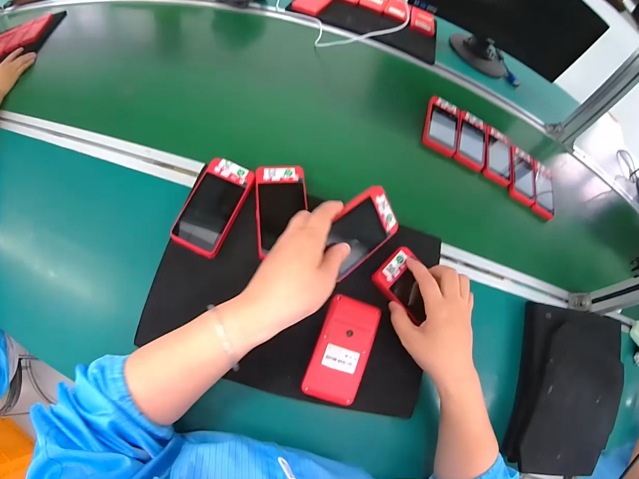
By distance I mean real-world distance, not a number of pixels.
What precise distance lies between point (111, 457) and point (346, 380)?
252 millimetres

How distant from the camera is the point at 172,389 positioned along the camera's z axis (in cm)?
22.3

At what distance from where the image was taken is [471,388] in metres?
0.292

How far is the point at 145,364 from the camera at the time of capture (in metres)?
0.227

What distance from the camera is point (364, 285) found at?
390 mm

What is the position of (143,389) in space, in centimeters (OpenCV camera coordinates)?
(-14.6, 12.7, 21.7)

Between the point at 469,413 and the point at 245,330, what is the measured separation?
0.840ft

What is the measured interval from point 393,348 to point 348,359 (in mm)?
59

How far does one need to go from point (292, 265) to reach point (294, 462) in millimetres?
176

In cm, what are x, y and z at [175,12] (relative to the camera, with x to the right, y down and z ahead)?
(-41.1, -66.0, 68.3)

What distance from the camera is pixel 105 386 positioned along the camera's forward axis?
0.661 feet

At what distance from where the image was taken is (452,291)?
0.339m

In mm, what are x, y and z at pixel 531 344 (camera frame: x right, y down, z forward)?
(333, 165, 399)

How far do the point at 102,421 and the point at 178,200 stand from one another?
29.3cm

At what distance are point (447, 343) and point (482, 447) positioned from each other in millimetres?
142

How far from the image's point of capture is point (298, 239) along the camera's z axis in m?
0.295

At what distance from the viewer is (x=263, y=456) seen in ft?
0.698

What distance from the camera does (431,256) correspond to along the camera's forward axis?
42.8 centimetres
